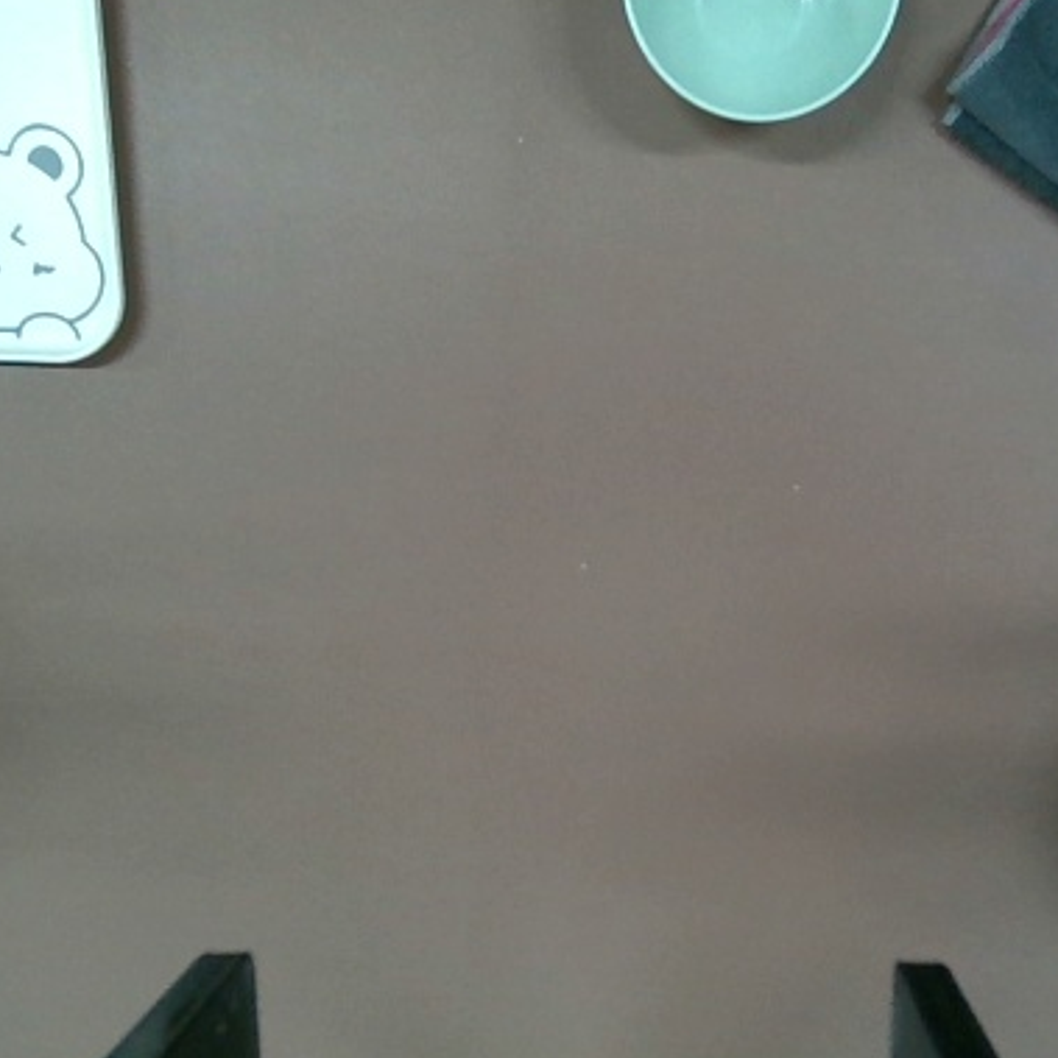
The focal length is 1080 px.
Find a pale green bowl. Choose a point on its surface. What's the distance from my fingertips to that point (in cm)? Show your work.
Where the fingertips would meet: at (583, 987), depth ≈ 16.4 cm
Pale green bowl: at (763, 18), depth ≈ 49.9 cm
Ahead = object depth - fingertip depth = 49.9 - 16.4 = 33.5 cm
Right of the fingertips ≈ 6.1 cm
Down from the fingertips ≈ -32.7 cm
Distance = sqrt(ahead^2 + right^2 + down^2) = sqrt(33.5^2 + 6.1^2 + (-32.7)^2) = 47.2 cm
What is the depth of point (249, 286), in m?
0.54
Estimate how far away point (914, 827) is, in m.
0.60
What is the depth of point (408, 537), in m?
0.56
